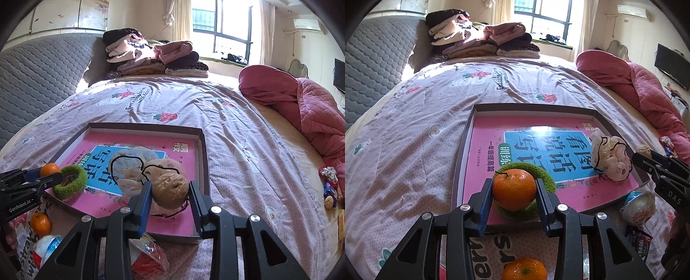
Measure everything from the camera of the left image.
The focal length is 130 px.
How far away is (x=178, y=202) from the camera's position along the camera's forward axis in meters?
0.103

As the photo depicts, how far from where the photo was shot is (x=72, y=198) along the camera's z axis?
0.163 m

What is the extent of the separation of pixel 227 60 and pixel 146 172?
2.937m

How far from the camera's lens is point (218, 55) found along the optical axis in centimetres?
220.7

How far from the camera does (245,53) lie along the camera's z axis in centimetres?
225.2

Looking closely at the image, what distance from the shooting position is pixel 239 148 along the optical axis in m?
0.273

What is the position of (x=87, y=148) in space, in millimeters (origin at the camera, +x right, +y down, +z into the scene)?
(-201, -5, 270)

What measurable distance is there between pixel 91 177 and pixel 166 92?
1.573 ft

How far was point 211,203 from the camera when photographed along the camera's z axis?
3.25 inches

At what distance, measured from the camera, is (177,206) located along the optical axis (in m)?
0.105

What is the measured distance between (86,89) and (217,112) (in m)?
0.841

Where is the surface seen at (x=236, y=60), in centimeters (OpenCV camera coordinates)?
(140.8, -196.0, 211.7)

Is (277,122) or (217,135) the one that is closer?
(217,135)

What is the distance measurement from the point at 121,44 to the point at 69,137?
114.5 centimetres

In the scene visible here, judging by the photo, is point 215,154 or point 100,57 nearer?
point 215,154

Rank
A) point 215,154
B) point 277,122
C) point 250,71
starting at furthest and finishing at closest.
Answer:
point 250,71, point 277,122, point 215,154

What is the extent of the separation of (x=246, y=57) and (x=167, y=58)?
2.831 meters

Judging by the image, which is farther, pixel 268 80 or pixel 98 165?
pixel 268 80

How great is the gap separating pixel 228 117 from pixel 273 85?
17.32 inches

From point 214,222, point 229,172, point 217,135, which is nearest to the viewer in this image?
point 214,222

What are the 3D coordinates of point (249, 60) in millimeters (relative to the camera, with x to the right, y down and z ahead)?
(1953, -2263, 2321)

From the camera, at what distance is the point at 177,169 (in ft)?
0.548

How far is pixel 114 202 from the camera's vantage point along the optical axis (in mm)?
171
